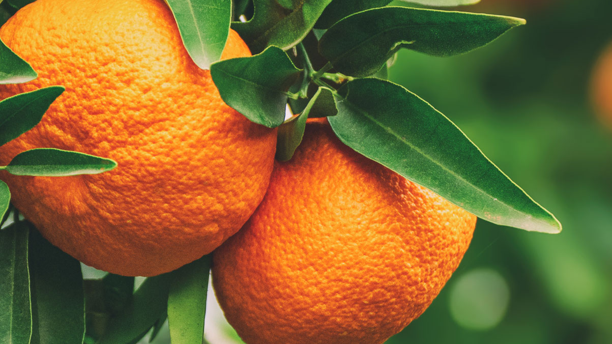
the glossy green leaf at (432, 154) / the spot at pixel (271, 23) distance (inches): 1.9
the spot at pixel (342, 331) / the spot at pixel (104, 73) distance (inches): 3.4
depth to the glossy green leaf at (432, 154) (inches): 14.3
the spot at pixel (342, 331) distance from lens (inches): 14.9
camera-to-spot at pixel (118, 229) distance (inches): 14.0
